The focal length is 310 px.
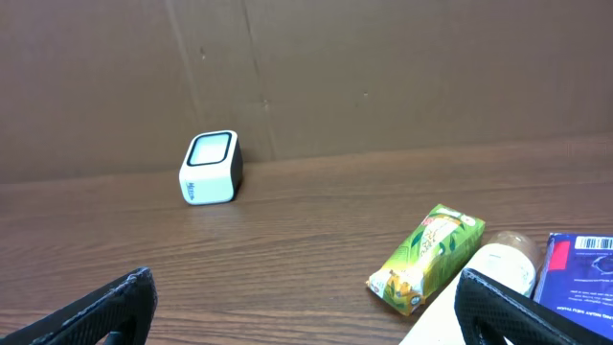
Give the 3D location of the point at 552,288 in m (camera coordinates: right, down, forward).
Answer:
(0.178, 0.084, 0.220)

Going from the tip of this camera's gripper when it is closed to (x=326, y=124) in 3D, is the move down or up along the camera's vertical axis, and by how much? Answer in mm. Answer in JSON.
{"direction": "up", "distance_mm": 125}

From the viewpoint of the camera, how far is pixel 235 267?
373 millimetres

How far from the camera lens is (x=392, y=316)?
11.11 inches

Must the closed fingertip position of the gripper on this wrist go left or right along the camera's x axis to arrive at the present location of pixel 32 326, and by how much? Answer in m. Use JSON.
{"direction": "left", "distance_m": 0.054}

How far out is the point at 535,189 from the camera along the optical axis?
419mm

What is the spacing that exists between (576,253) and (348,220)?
0.239m

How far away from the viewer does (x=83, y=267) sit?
41.8 cm

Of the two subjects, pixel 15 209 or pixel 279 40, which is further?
pixel 15 209

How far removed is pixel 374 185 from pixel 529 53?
328 mm

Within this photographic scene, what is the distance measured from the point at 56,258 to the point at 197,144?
269 mm

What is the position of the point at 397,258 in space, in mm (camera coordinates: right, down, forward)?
(92, 85, 301)

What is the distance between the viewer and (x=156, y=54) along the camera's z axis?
0.595 metres

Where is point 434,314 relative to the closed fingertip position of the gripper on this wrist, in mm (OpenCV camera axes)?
(101, 76, 144)

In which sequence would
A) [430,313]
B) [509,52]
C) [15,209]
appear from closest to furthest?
[430,313] → [509,52] → [15,209]

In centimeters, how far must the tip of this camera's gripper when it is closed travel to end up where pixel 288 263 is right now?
28.3

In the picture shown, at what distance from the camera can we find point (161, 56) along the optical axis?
595 millimetres

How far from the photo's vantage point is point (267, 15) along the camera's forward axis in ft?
1.749

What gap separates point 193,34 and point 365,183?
0.410 m

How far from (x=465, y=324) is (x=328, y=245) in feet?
0.982

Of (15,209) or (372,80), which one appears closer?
(372,80)

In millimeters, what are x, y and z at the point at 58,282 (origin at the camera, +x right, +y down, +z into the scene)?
(-317, 144, 399)

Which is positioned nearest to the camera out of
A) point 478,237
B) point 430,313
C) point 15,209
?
point 430,313

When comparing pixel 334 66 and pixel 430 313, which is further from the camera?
pixel 334 66

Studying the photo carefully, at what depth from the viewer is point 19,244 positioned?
500 mm

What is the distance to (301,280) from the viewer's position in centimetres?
33.9

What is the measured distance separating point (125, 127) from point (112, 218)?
0.785 feet
